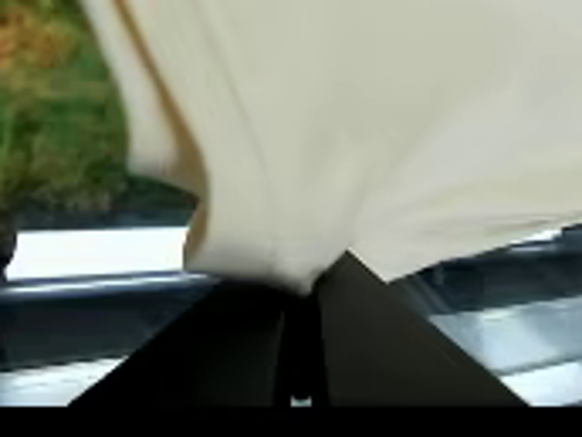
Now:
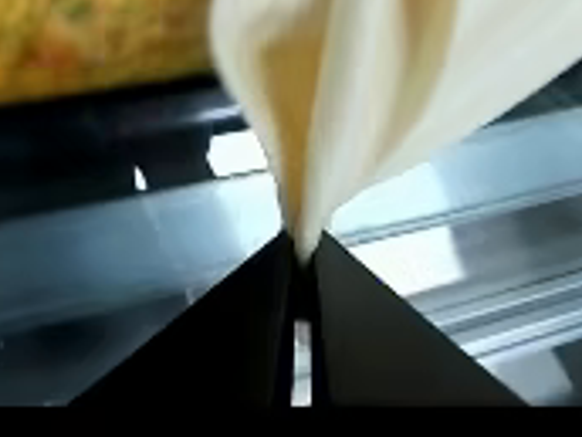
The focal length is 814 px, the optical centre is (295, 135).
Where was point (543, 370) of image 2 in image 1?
out of view
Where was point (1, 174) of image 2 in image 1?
out of view
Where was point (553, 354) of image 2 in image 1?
out of view
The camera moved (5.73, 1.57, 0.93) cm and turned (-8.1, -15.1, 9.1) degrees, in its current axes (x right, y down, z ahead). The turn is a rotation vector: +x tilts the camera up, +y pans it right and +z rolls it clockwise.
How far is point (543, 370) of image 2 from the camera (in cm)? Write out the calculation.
Match in image 1: out of view, so can't triangulate
Estimated depth ≈ 35.1 cm
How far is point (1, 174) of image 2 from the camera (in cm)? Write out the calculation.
Match in image 1: out of view, so can't triangulate
Estimated depth ≈ 21.7 cm
